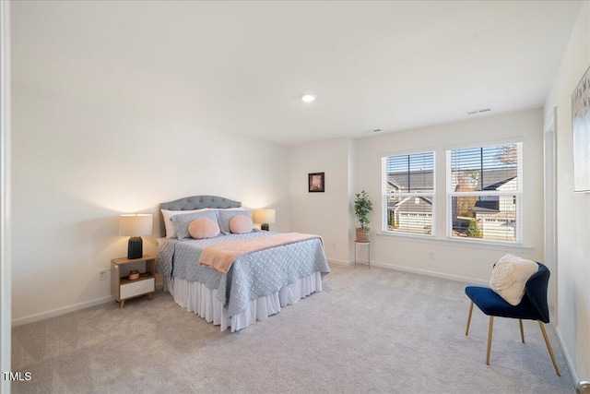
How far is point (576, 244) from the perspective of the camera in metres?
1.91

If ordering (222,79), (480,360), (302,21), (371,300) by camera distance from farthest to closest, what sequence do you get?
(371,300), (222,79), (480,360), (302,21)

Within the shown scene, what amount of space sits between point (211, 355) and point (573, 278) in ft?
9.43

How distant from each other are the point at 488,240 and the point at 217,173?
14.3ft

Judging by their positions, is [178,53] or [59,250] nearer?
[178,53]

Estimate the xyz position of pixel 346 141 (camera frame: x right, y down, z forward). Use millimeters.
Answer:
(981, -1060, 5180)

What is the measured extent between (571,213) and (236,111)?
3506 mm

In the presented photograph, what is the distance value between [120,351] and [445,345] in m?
2.84

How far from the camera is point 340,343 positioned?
2.44 metres

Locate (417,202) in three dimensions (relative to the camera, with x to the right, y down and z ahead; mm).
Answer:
(2115, 96, 4680)

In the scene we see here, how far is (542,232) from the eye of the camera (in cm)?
354

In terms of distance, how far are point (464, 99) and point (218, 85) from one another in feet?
9.21

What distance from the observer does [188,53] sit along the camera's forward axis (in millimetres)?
2188

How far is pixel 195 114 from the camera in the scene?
12.3ft

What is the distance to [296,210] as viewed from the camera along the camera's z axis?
5977 millimetres

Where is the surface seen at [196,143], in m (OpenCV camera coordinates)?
(-1.59, -0.87, 4.39)

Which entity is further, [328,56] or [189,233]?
[189,233]

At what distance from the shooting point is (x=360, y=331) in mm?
2645

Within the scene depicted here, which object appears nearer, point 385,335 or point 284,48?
point 284,48

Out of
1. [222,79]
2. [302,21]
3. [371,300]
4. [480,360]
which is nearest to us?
[302,21]

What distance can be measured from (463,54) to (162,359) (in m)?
3.50

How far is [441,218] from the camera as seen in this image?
4363 millimetres

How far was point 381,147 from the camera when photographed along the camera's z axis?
5004 mm
